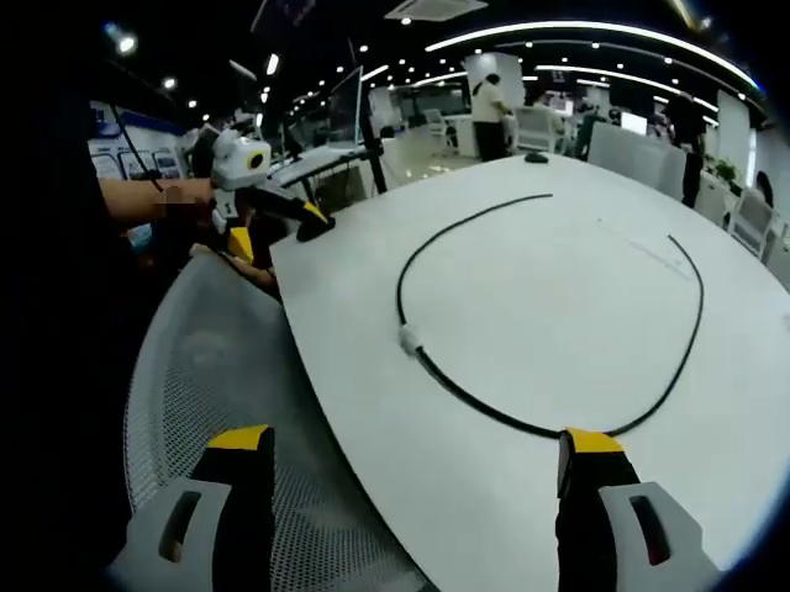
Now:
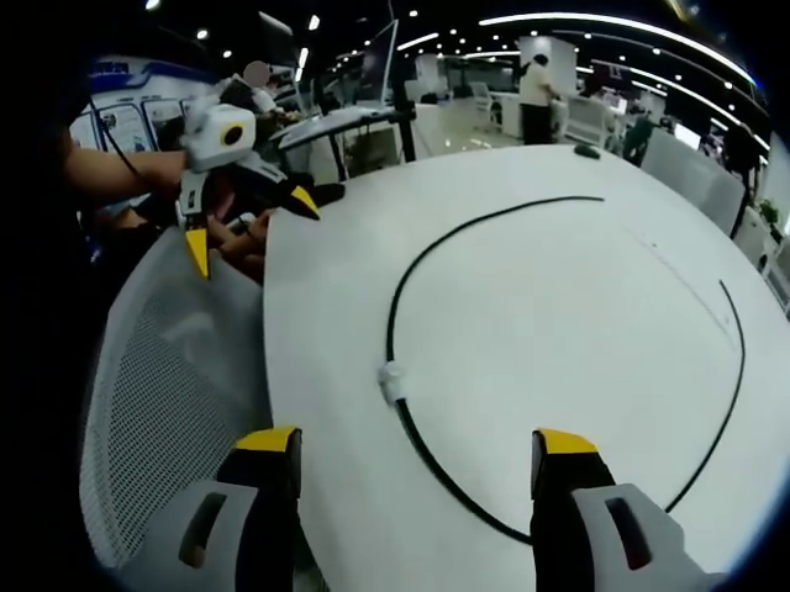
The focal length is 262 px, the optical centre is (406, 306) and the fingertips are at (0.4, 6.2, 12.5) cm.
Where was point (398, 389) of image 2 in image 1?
[415, 340]
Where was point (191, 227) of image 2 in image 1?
[234, 226]
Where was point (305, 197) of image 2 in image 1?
[315, 210]
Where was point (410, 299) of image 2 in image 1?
[410, 286]
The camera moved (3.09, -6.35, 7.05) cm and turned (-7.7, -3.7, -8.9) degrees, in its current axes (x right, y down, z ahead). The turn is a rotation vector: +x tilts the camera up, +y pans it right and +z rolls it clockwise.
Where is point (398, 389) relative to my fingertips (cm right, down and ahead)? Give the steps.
Match in image 1: (415, 340)
Lens distortion: small
Without the rotation = (415, 340) rotated by (7.7, 3.7, 8.9) degrees = (429, 307)
Parallax in y = 307 - 389 = -82 px
Pixels from centre = 307 - 306 = 1 px
Depth = (focal length * move down - pixels from centre * move ahead) / parallax = (262 * (-6.35) - 1 * 7.05) / (-82) = (-1663.7 - 7.05) / (-82) = -1670.75 / (-82) = 20.4 cm
Right of the camera = (x - centre x) * depth / focal length = (398 - 406) * 20.4 / 262 = -0.6 cm
Down from the camera = (y - centre y) * depth / focal length = (389 - 306) * 20.4 / 262 = 6.5 cm
From the fingertips = (right, down, depth) - fingertips = (-0.6, 6.5, 20.4) - (0.4, 6.2, 12.5) = (-1.0, 0.3, 7.9) cm
Would closing now pinch that exact spot? no
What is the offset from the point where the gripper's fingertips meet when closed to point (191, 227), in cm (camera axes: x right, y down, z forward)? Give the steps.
Match in image 1: (234, 226)
Lens distortion: too large to triangulate
Depth by eye: about 17.1 cm
Right of the camera: about -19.5 cm
Down from the camera: about -7.2 cm
From the fingertips = (right, down, depth) - fingertips = (-19.5, -7.2, 17.1) - (0.4, 6.2, 12.5) = (-19.9, -13.4, 4.6) cm
Would closing now pinch that exact spot? no
